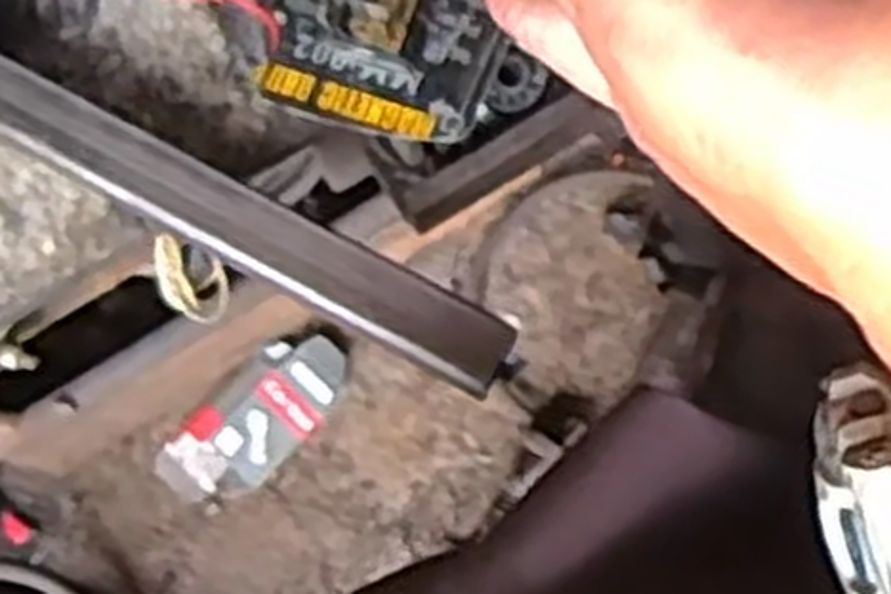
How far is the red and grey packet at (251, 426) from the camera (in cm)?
77.1
